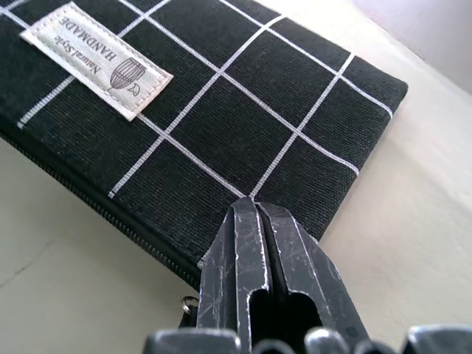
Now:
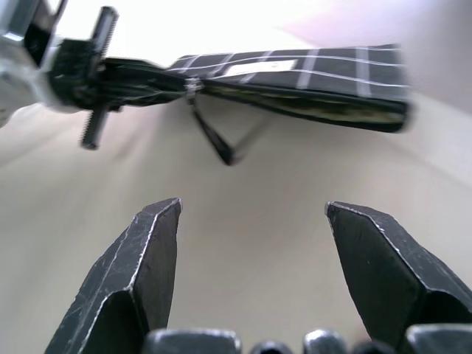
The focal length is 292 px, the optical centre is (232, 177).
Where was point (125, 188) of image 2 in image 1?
out of view
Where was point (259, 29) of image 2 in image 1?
out of view
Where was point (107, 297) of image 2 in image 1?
on the gripper
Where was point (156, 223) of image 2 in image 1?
on the gripper
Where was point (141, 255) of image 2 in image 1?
on the gripper
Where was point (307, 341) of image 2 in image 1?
on the gripper
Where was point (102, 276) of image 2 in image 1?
on the gripper
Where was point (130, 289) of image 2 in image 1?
on the gripper
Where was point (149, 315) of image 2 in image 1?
on the gripper
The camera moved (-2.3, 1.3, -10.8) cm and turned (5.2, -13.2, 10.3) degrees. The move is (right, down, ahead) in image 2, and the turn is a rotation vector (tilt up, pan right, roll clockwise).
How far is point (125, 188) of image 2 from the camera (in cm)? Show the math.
Same point in image 1: out of view, so can't triangulate
Depth by eye ≈ 26.5 cm
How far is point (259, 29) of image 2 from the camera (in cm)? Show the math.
Same point in image 1: out of view, so can't triangulate
Depth by eye ≈ 33.7 cm
